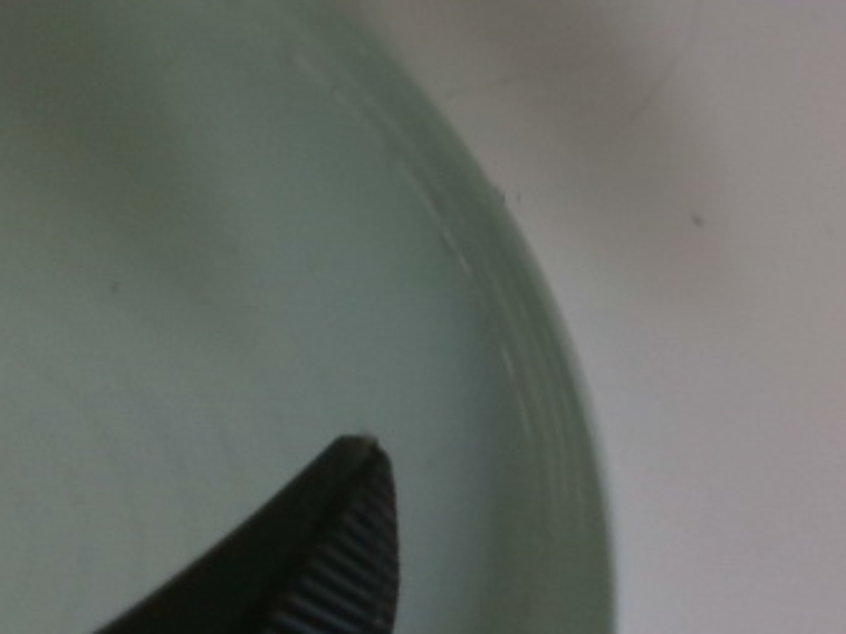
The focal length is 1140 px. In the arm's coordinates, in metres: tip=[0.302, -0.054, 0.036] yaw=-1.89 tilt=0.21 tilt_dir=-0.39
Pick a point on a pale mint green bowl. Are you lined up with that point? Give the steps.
Pale mint green bowl: pixel (162, 266)
Spot straight below the gripper: (640, 450)
Gap right in the image ≈ -0.057 m
Gap up in the image ≈ 0.024 m
Image right, in the arm's axes = (cos(yaw), sin(yaw)) = (cos(-1.89), sin(-1.89)) = (-0.314, -0.949)
Image up, in the arm's axes = (-sin(yaw), cos(yaw)) = (0.949, -0.314)
Move = gap right · image right + gap up · image up = -0.057 · (-0.314, -0.949) + 0.024 · (0.949, -0.314) = (0.041, 0.047) m
New position = tip + move = (0.302, -0.054) + (0.041, 0.047) = (0.343, -0.007) m
Length of the move = √(0.041² + 0.047²) = 0.062 m
Lined up (within 0.02 m)? 0.062 ≥ 0.02, so no
